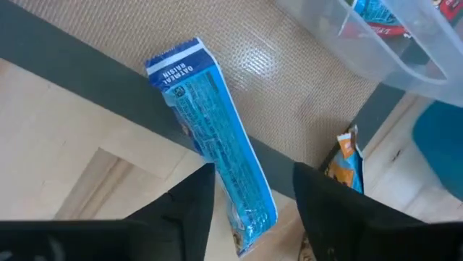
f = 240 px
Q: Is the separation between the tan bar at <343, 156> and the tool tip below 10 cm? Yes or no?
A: Yes.
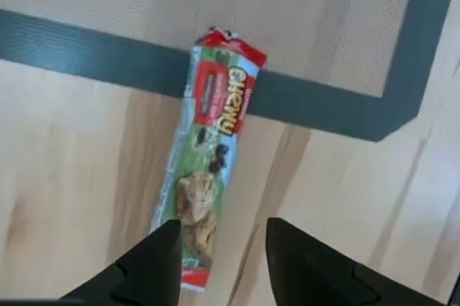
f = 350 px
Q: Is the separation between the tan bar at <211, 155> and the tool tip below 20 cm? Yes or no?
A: Yes.
